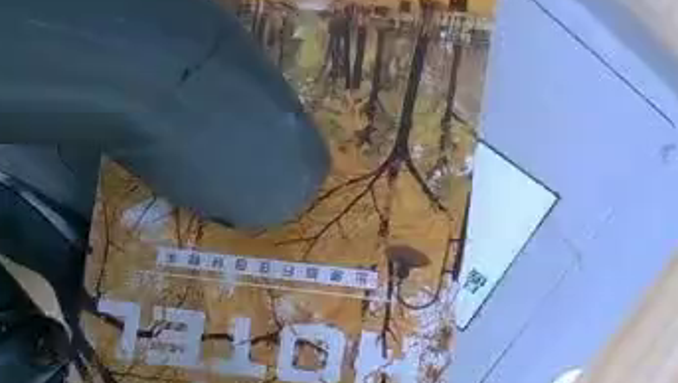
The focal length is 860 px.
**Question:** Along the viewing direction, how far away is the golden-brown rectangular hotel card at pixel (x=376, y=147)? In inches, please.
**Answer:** 4.9 in

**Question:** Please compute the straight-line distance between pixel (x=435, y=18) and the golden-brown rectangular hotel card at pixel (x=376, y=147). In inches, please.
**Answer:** 0.8 in

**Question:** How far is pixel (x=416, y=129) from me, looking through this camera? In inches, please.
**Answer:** 4.9 in

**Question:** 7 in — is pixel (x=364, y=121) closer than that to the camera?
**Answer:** yes

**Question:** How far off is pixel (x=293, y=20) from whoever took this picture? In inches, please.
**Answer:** 5.0 in

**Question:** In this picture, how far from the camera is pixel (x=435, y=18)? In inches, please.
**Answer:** 5.0 in

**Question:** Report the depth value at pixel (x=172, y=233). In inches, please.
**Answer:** 4.9 in

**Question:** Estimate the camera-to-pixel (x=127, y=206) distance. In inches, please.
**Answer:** 4.9 in

